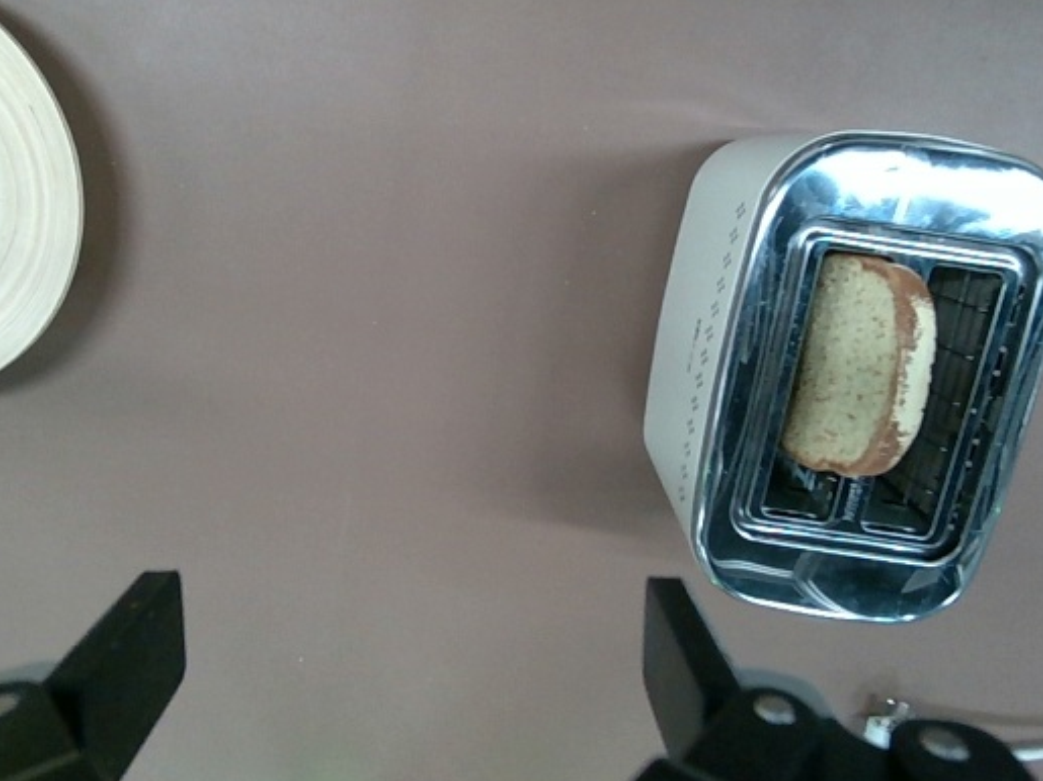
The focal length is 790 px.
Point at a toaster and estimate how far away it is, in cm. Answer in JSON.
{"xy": [788, 537], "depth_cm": 40.4}
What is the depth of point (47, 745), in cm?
9.8
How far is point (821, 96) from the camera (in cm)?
52.5
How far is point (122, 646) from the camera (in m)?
0.123
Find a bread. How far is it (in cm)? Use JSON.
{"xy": [861, 387], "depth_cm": 35.6}
